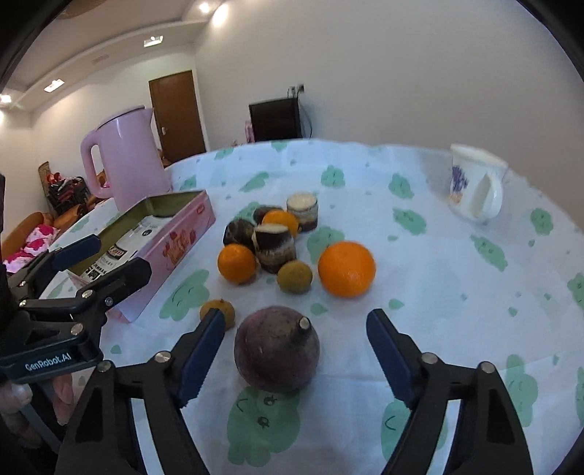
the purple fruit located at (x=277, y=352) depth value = 10.0 cm
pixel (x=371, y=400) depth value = 10.9 cm
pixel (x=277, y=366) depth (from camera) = 9.9 cm
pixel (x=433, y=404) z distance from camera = 4.5 cm
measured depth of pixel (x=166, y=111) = 305.0 cm
